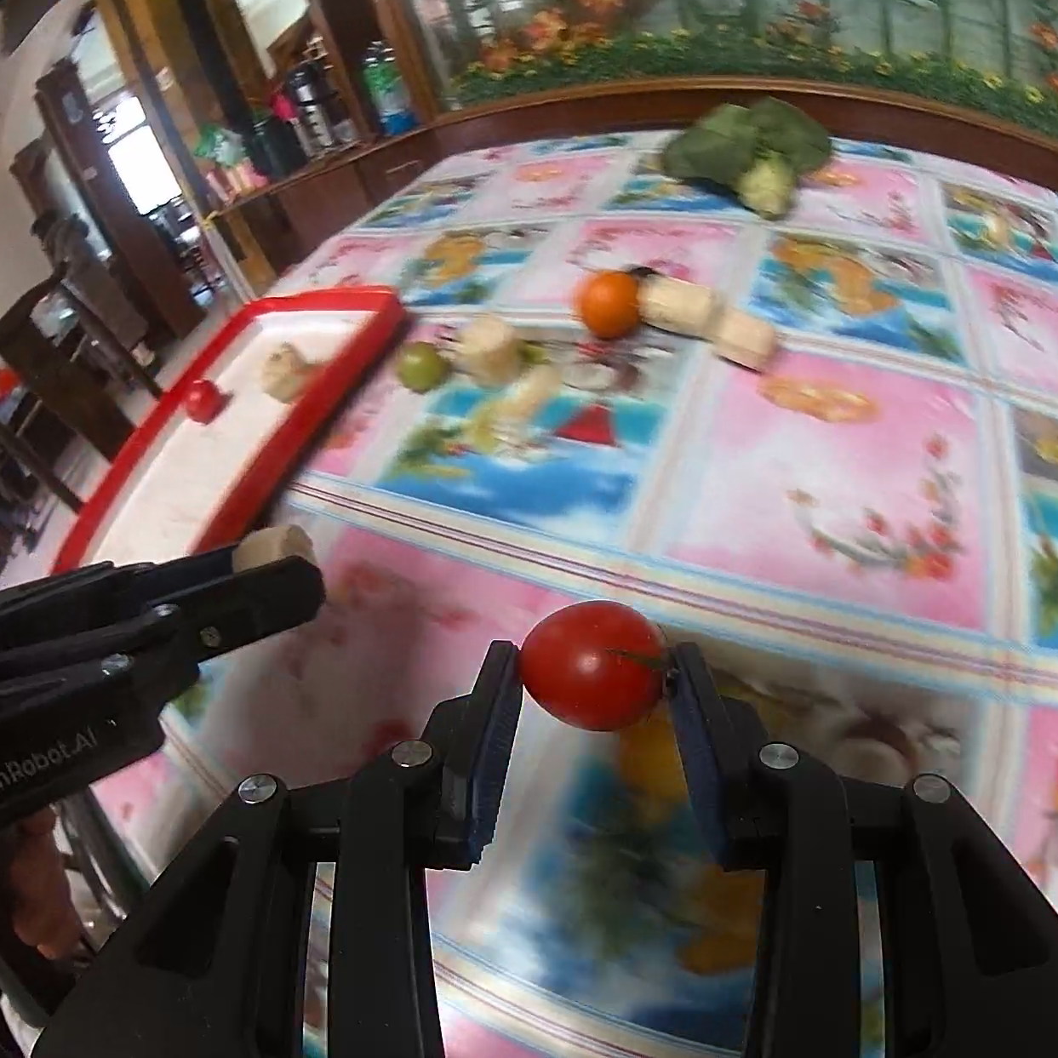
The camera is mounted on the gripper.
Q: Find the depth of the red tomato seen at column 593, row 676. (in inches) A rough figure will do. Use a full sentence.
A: Measured from the camera, the red tomato seen at column 593, row 676 is 4 inches away.
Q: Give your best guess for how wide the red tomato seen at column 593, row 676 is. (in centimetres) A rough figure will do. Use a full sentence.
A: The red tomato seen at column 593, row 676 is roughly 3 centimetres across.
